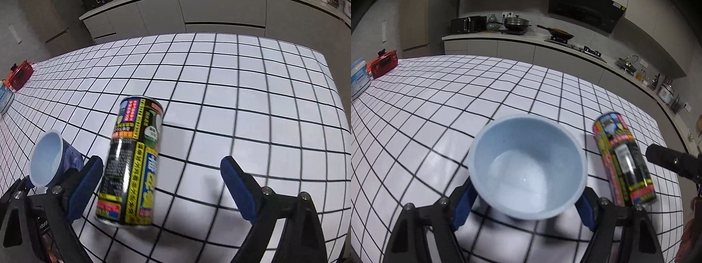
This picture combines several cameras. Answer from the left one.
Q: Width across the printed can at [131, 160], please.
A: That'd be about 0.048 meters.
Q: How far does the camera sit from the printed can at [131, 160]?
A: 0.127 meters, roughly.
